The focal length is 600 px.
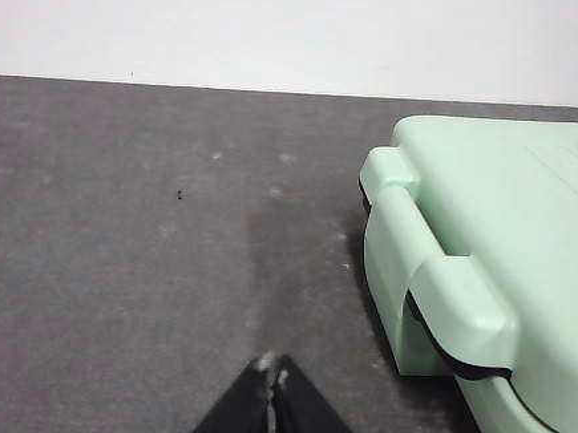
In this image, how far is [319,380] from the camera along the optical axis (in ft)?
0.999

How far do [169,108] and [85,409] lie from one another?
0.416 m

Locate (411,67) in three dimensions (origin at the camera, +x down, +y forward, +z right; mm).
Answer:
(-176, 723, 144)

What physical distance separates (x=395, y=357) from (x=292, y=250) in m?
0.125

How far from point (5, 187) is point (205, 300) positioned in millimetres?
201

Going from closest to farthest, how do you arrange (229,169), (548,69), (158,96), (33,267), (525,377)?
(525,377)
(33,267)
(229,169)
(158,96)
(548,69)

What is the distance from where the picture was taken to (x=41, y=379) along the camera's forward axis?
287mm

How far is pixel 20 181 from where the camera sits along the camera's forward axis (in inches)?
18.06

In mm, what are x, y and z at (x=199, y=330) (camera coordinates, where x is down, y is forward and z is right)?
(63, 330, -49)

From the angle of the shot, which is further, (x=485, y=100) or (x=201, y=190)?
(x=485, y=100)

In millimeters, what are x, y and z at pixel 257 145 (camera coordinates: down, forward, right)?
(-67, 568, -30)

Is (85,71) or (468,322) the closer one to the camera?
(468,322)

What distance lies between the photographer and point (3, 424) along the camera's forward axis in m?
0.262

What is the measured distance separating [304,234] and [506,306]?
0.688 ft

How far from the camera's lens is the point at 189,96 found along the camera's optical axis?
672 mm

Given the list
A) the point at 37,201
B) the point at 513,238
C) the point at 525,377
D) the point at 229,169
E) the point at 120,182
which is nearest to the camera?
the point at 525,377

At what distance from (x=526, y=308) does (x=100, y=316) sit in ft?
0.722

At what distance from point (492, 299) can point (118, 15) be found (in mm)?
551

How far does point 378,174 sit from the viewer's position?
0.352m

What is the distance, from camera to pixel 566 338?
0.699 ft

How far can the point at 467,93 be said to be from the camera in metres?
0.747

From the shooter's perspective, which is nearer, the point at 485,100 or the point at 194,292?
the point at 194,292

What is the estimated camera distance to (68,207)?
16.96 inches
